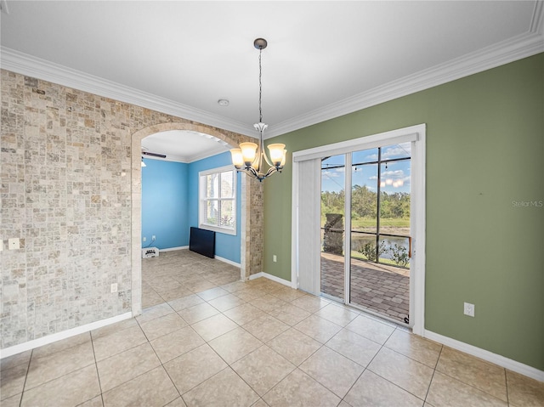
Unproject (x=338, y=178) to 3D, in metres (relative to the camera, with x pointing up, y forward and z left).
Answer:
(0.37, 3.22, -0.98)

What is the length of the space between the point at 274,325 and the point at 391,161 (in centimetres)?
246

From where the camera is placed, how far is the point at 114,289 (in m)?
2.69

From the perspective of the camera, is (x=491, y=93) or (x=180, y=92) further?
(x=180, y=92)

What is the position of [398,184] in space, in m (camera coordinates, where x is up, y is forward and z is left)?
(0.23, 2.72, -1.56)

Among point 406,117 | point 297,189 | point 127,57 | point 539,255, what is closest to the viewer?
point 539,255

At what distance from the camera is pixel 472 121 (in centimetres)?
212

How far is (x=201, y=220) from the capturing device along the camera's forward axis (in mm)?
6387

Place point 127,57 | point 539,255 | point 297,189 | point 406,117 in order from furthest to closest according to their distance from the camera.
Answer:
point 297,189 > point 406,117 > point 127,57 > point 539,255

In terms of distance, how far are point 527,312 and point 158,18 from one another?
3816mm

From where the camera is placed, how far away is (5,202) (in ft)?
6.83

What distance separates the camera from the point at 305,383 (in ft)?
5.85

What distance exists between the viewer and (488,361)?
2.01m

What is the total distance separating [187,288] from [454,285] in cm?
365

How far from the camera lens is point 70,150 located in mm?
2404

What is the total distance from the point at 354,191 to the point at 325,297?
1654mm

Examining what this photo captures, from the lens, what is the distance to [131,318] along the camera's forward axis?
2.79 meters

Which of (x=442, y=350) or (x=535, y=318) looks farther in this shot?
(x=442, y=350)

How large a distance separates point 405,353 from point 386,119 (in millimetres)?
2550

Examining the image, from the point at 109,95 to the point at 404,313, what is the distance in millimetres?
4548

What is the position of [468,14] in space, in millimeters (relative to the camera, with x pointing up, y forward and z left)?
(1396, 1630, -1456)

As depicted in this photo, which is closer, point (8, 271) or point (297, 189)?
point (8, 271)

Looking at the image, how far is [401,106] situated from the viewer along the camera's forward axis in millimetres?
2582
